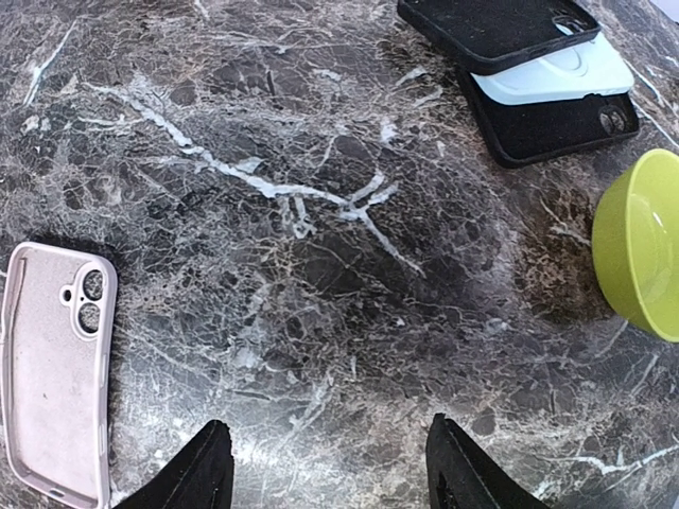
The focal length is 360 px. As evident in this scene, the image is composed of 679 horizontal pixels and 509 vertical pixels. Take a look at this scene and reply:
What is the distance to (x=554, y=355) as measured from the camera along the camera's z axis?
183 millimetres

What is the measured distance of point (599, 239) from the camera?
0.552ft

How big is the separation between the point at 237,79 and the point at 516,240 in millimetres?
180

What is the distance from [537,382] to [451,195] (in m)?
0.12

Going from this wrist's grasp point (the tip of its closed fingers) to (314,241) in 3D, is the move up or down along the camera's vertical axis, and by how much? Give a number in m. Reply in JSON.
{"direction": "up", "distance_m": 0.059}

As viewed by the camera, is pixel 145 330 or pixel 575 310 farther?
pixel 575 310

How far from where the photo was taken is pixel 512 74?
0.543 ft

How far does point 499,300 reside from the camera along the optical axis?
0.18 meters

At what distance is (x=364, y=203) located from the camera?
0.593ft

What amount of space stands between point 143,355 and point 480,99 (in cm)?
22.7

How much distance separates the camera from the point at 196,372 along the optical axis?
0.17 metres

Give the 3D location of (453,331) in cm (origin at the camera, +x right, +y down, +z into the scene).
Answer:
(6.4, 3.9, 17.9)

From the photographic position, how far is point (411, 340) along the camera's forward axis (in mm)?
177

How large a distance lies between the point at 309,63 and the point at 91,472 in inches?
10.49

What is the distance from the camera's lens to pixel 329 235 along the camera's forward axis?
0.18m

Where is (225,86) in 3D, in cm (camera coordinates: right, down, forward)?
(-5.8, -9.3, 18.0)

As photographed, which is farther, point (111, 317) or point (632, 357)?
point (632, 357)

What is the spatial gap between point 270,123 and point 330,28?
0.07 meters

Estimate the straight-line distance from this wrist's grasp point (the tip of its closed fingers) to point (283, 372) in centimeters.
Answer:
8.0

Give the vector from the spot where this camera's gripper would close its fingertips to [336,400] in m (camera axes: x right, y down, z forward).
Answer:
(0.003, 0.020, 0.077)

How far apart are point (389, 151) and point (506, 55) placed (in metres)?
0.08

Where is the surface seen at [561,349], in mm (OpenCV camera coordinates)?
(139, 57, 184)

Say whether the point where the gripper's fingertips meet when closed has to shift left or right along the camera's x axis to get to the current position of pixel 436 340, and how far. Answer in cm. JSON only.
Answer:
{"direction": "right", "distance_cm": 5.4}

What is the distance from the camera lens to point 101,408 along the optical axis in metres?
0.15

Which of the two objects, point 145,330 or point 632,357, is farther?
point 632,357
